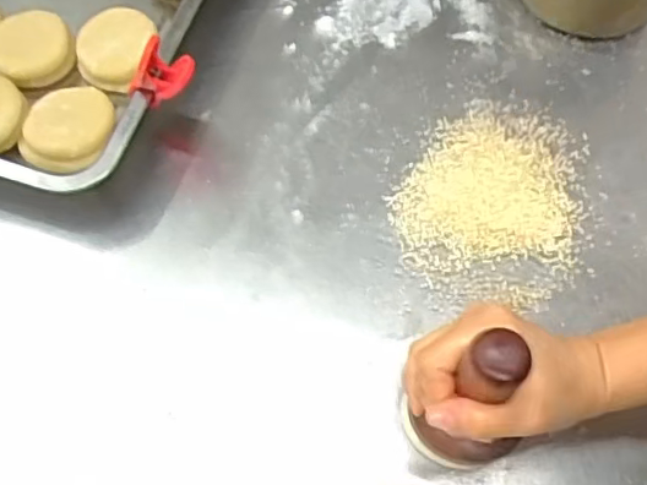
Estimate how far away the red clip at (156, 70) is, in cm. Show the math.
Endpoints: (158, 35), (129, 93)
Actual span ≈ 4.3 cm
Apparent span = √((158 - 129)² + (93 - 35)²) = 65 px
Focal length ≈ 680 px
Distance = focal length · actual span / apparent span = 680 · 4.3 / 65 = 45.0 cm
